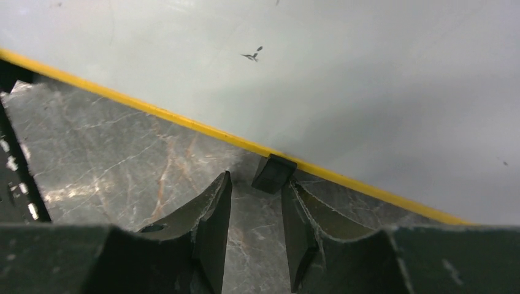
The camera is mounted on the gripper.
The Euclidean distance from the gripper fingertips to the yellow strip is 132 mm.
